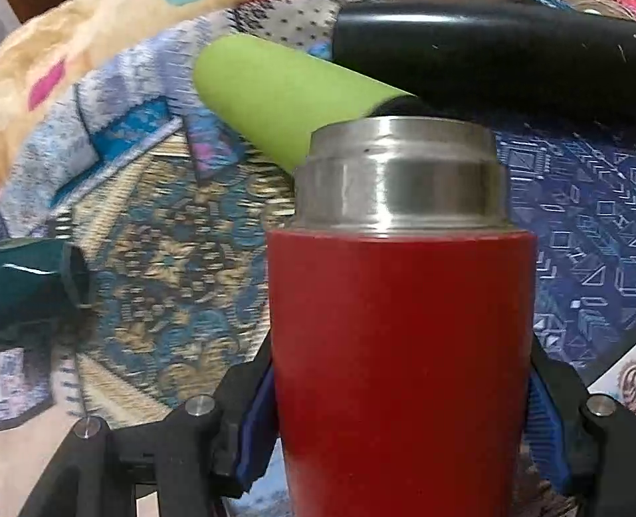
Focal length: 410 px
Compared with the patterned cloth located at (588, 217), is the red cup located at (401, 390) farther from the camera? True or false?
False

Compared with point (570, 150), is point (410, 376) farther from the camera? True or false?
False

Compared with point (86, 289), is point (207, 455) farther from the camera? True or false?
False

Compared with point (426, 448), is point (270, 136) farther from the camera? True or false?
True

Depth to point (387, 473), please. In mm, please. No need to be exact.
71

Q: distance between the patterned cloth located at (588, 217) and point (387, 473)? In mm, please. No need to be exact.
168

